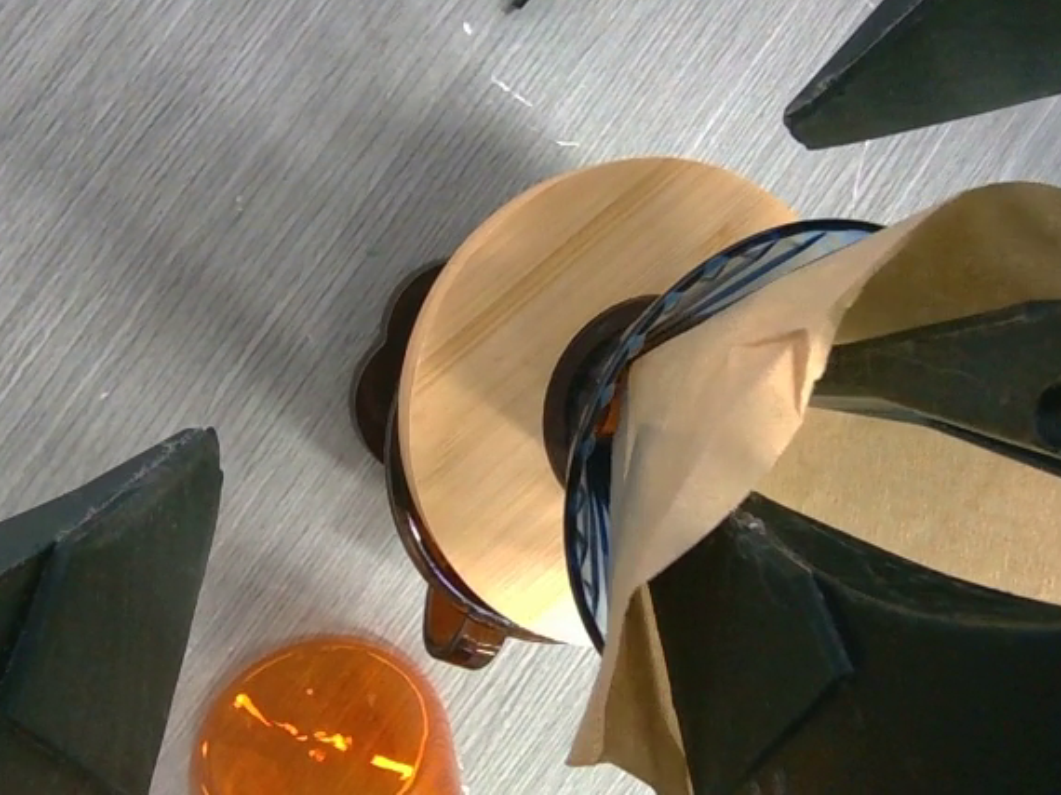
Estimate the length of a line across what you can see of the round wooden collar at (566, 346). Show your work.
Physical size: about 10.6 cm
Edge pixels: (457, 572), (658, 159)
Size in pixels = sqrt((658 - 457)^2 + (572 - 159)^2) = 459 px
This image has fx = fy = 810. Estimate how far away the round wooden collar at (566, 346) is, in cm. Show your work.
Depth = focal length * physical size / size in pixels = 810 * 10.6 / 459 = 18.7 cm
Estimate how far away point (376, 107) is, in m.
0.26
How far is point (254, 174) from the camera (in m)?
0.25
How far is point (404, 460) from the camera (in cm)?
18.1
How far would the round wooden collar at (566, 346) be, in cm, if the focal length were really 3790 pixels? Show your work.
Depth = focal length * physical size / size in pixels = 3790 * 10.6 / 459 = 87.5 cm
